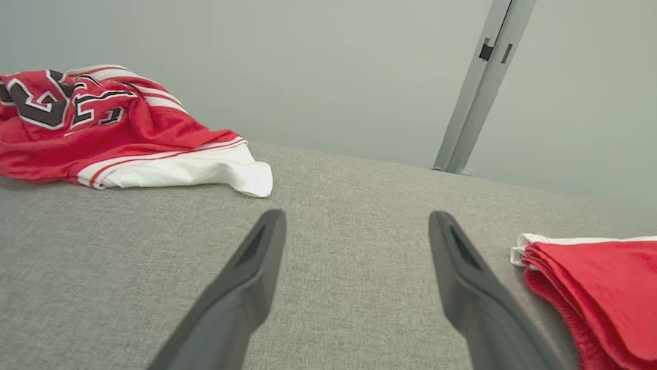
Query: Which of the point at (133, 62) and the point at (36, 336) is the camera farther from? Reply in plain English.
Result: Measured from the camera, the farther of the point at (133, 62) and the point at (36, 336) is the point at (133, 62).
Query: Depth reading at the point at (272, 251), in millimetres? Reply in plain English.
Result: Measured from the camera, the point at (272, 251) is 90 millimetres away.
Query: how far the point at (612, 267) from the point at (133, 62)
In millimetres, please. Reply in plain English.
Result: The distance from the point at (612, 267) to the point at (133, 62) is 750 millimetres.
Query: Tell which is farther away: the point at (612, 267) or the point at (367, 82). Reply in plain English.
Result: As for the point at (612, 267) and the point at (367, 82), the farther away is the point at (367, 82).
